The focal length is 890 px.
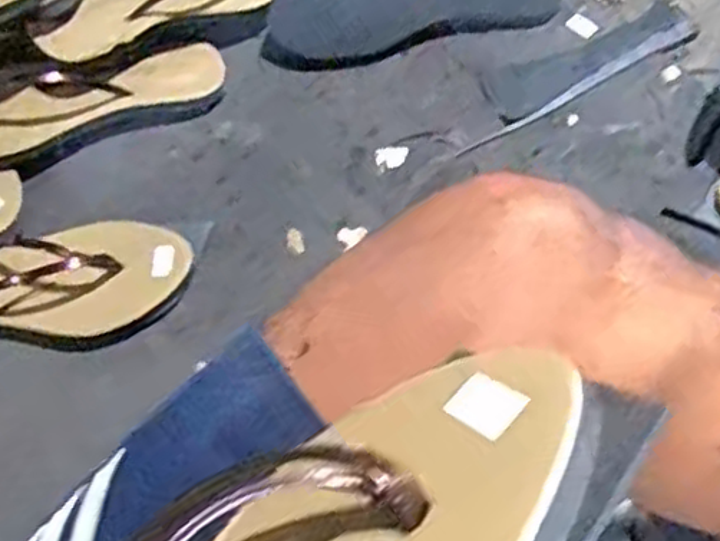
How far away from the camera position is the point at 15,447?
0.654 meters

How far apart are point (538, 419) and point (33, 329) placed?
0.544m

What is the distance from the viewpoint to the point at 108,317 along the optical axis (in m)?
0.670

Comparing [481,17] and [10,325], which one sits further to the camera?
[481,17]

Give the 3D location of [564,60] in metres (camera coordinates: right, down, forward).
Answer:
(0.171, -0.175, 0.735)

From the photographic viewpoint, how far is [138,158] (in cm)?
73.5

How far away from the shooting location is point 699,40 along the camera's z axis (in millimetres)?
731

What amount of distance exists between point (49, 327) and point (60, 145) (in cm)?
15.5

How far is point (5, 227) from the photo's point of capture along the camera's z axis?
27.28 inches

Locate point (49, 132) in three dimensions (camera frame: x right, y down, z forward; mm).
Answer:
(-249, -111, 729)

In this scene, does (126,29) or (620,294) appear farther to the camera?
(126,29)

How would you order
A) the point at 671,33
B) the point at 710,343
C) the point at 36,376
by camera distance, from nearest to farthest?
1. the point at 710,343
2. the point at 36,376
3. the point at 671,33

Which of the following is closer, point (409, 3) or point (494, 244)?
point (494, 244)

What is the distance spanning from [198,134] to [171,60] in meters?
0.064

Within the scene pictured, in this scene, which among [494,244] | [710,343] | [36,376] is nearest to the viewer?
[494,244]

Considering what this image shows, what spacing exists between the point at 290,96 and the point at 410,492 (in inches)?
23.01

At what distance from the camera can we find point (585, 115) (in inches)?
27.99

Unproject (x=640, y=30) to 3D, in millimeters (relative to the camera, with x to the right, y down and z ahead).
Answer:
(237, -203, 743)

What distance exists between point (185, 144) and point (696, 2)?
45.0 cm

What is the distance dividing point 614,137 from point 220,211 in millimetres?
320

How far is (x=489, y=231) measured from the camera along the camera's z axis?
1.009 ft

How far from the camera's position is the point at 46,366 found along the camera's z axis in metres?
0.664

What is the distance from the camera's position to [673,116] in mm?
701
